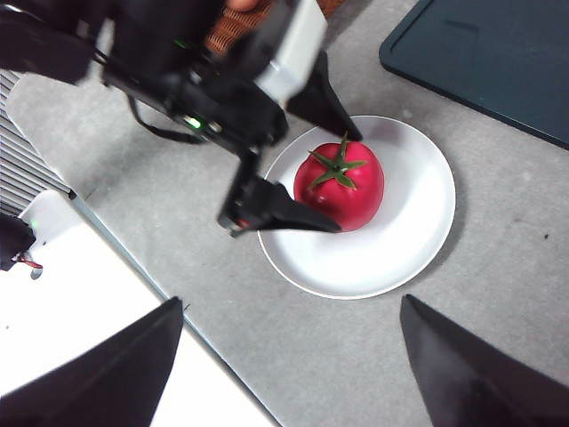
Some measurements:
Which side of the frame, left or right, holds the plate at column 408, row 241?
right
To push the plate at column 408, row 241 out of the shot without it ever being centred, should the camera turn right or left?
left
